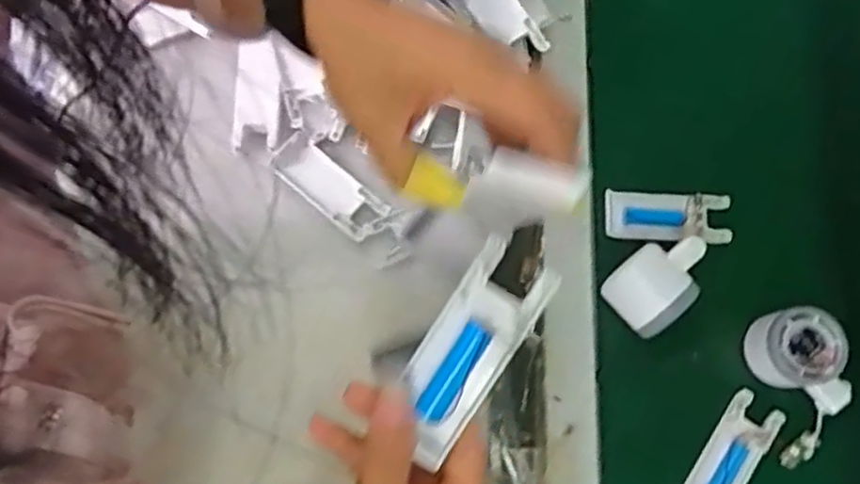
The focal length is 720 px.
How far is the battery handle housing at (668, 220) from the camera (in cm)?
60.9
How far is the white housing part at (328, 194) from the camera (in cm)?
60.5
